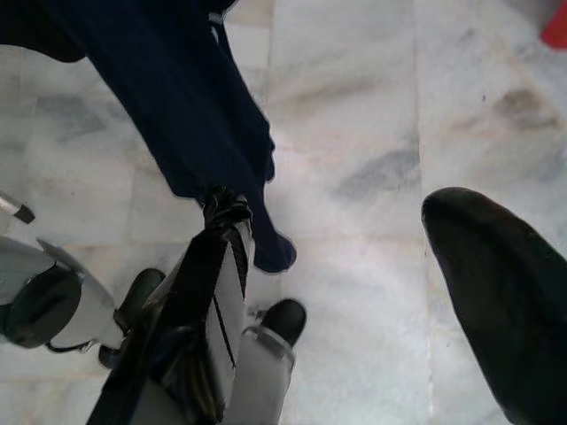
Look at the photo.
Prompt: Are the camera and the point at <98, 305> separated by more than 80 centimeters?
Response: no

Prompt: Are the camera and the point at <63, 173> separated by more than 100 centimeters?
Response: no

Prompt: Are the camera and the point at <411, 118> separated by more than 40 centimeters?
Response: yes

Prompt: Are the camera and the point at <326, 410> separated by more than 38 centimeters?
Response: yes

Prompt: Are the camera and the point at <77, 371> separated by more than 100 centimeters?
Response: no

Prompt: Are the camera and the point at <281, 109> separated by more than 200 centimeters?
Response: no

